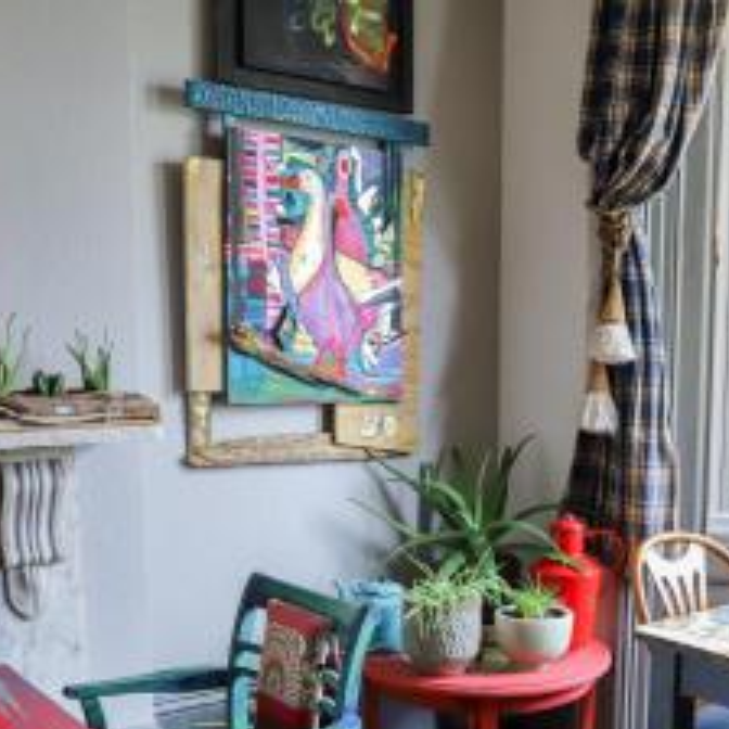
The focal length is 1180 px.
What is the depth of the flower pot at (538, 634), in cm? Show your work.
Opposite edges: (494, 631), (572, 631)
Real size ~ 22.0 cm
Size in the image = 572 - 494 = 78 px
Depth = focal length * real size / size in the image = 1180 * 22.0 / 78 = 332.8 cm
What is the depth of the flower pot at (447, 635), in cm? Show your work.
Opposite edges: (403, 633), (482, 633)
Real size ~ 21.7 cm
Size in the image = 482 - 403 = 79 px
Depth = focal length * real size / size in the image = 1180 * 21.7 / 79 = 324.1 cm
